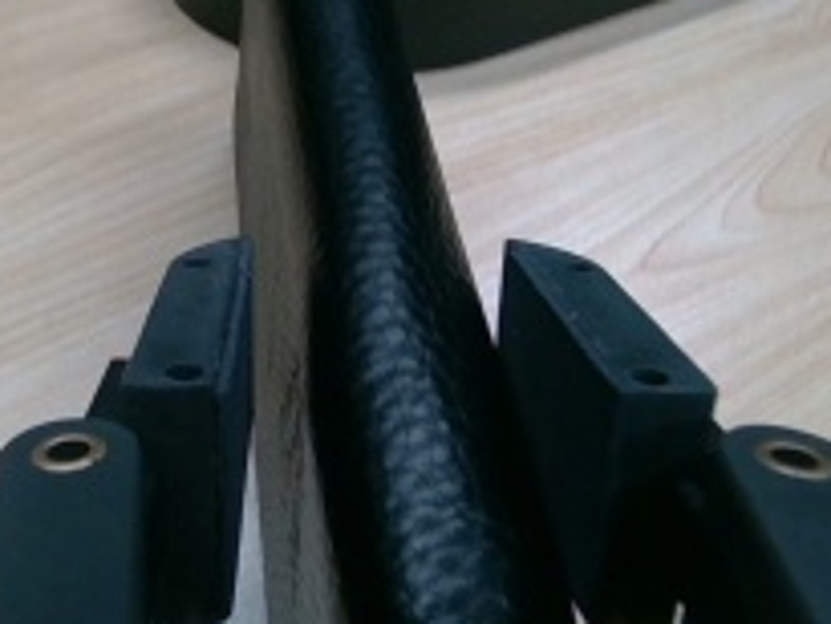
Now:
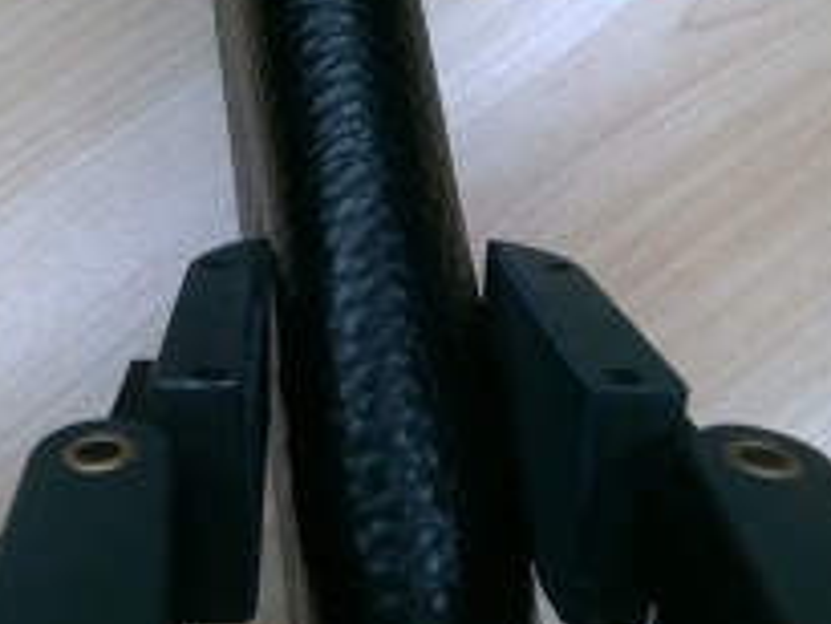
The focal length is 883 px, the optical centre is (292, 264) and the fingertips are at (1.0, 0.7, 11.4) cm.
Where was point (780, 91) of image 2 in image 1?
[730, 321]
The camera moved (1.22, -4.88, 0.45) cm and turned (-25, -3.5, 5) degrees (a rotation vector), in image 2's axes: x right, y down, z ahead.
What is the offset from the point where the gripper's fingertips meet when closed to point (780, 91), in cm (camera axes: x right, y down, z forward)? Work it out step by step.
In image 1: (730, 321)
Lens distortion: small
With the camera's turn undone = (730, 321) rotated by (25, 3.5, -5) degrees = (826, -133)
Shift in y = -133 - 91 = -224 px
Pixels from centre = -133 - 264 = -397 px
Depth = (focal length · move down - pixels from centre · move ahead) / shift = (883 · (-4.88) - (-397) · 0.45) / (-224) = (-4309.04 - (-178.65)) / (-224) = -4130.39 / (-224) = 18.4 cm
Right of the camera = (x - centre x) · depth / focal length = (780 - 292) · 18.4 / 883 = 10.2 cm
Down from the camera = (y - centre y) · depth / focal length = (91 - 264) · 18.4 / 883 = -3.6 cm
From the fingertips = (right, down, depth) - fingertips = (10.2, -3.6, 18.4) - (1.0, 0.7, 11.4) = (9.2, -4.3, 7.0) cm
If I closed now, would that point be between the fingertips? no
